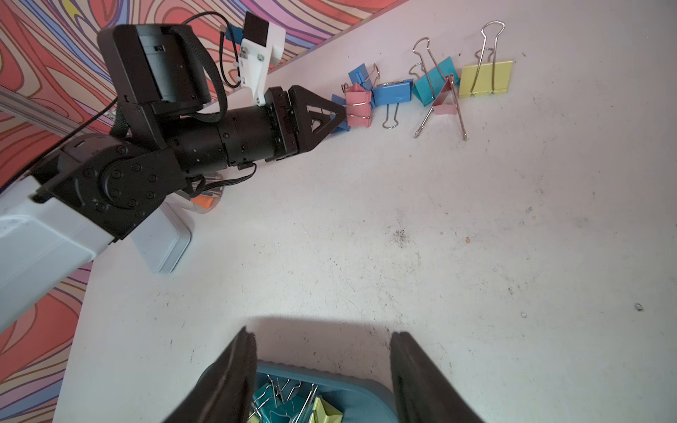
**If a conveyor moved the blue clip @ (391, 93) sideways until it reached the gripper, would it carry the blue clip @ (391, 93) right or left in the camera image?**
Left.

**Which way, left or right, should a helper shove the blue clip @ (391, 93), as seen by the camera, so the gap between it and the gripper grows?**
Right.

